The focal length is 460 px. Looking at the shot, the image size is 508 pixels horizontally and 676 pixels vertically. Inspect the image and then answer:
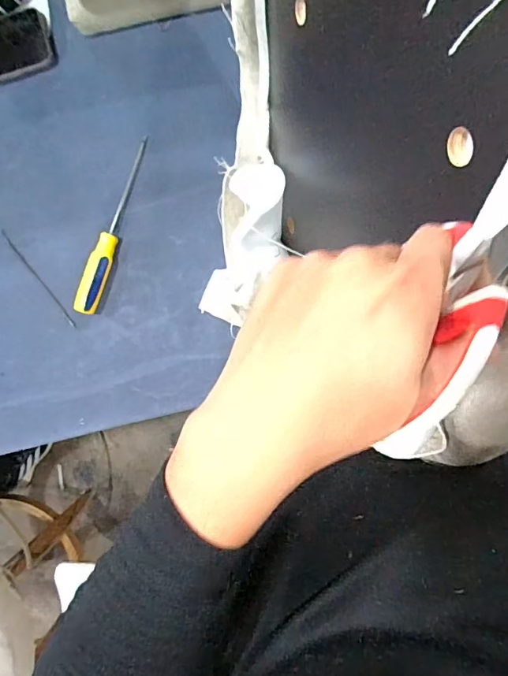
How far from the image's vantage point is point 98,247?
624 millimetres

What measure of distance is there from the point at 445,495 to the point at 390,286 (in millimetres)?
202

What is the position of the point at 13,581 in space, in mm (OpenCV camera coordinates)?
(-517, 525, 999)

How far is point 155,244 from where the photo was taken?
0.65 metres

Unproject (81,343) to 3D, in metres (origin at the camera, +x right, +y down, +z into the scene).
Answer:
(-0.243, 0.008, 0.655)

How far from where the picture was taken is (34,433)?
67.9 cm

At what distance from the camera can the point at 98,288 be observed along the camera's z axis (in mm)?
634

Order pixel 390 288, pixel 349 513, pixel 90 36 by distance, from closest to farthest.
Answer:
pixel 390 288
pixel 349 513
pixel 90 36

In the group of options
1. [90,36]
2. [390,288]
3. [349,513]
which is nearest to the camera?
[390,288]

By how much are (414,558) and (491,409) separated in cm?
10.3

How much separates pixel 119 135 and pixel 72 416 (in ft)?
1.32

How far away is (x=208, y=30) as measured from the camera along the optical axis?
61.2cm

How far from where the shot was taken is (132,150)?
0.64m

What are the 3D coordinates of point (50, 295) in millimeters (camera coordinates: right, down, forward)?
(-286, -60, 651)

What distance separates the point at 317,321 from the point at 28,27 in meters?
0.70

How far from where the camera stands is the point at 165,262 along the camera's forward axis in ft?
2.12

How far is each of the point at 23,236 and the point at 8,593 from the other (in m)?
0.78

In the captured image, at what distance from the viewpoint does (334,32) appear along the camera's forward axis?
401mm

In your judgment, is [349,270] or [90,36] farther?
[90,36]

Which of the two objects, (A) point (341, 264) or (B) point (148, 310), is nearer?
(A) point (341, 264)

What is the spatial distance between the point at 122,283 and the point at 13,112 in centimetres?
28.2

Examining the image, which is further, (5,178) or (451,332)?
(5,178)

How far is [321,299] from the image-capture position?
0.20 m
